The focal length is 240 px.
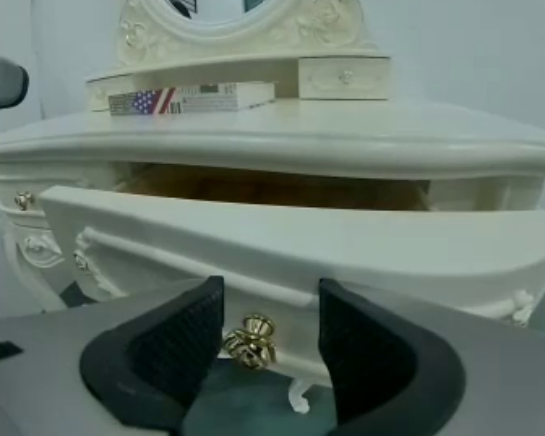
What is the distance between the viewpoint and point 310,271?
112 mm

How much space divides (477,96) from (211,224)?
2.215 feet

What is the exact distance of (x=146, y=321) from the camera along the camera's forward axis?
0.07 meters

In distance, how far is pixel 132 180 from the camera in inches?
10.27

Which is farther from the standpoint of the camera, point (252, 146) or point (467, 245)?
point (252, 146)

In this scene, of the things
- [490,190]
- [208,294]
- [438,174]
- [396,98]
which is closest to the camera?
[208,294]

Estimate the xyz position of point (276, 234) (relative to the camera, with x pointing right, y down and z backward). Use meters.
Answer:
(0.002, 0.008, -0.118)

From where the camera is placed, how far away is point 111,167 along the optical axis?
0.799ft

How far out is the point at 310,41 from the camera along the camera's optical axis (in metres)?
0.44

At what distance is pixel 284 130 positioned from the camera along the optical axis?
165 millimetres

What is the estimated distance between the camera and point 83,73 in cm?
58.0

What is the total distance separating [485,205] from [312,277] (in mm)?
209

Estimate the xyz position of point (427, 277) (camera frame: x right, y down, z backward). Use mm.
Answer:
(69, 30, -102)

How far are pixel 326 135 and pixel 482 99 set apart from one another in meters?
0.60

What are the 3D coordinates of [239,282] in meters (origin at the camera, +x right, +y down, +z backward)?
(-0.016, 0.032, -0.122)

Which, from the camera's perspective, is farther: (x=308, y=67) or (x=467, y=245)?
(x=308, y=67)

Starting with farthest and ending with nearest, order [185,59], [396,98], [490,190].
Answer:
[185,59], [396,98], [490,190]

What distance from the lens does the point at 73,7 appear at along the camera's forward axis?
1.520 ft

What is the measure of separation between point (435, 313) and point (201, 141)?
0.18m

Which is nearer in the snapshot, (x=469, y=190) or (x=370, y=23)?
(x=469, y=190)

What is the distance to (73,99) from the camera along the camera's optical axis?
2.086ft

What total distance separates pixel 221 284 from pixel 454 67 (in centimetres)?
65.1

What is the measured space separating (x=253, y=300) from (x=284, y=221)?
4.3 centimetres
